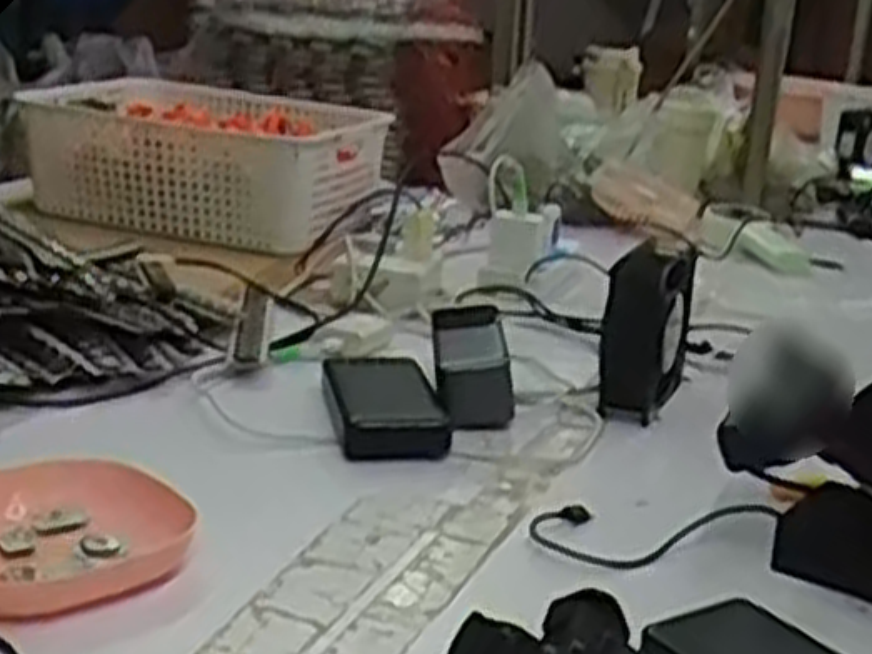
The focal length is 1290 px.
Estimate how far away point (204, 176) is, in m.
1.461
